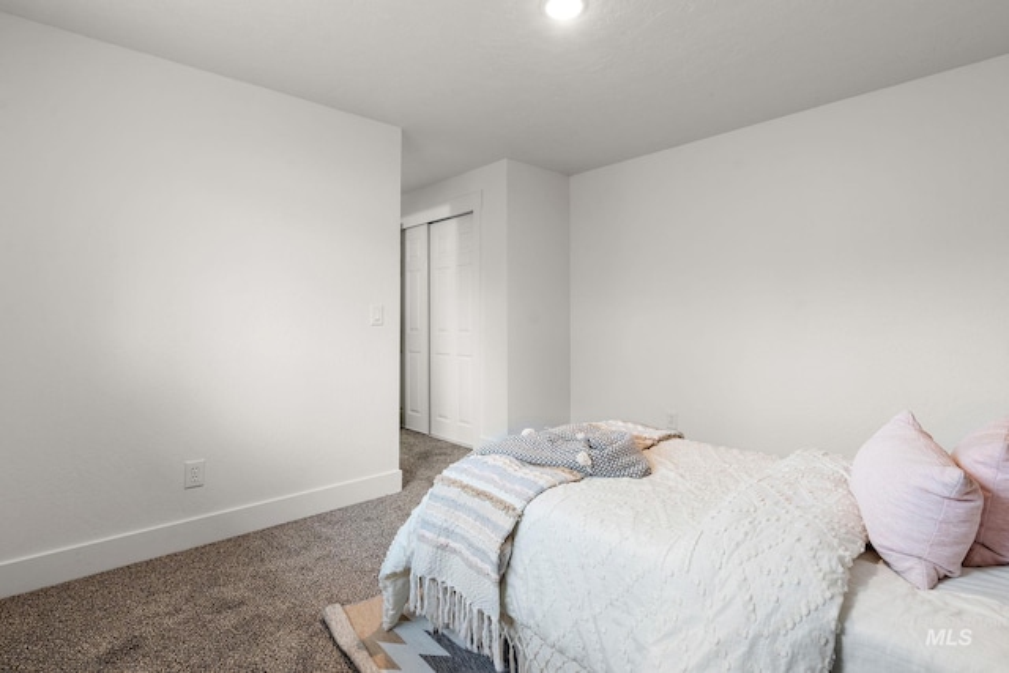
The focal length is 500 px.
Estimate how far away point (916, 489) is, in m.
1.069
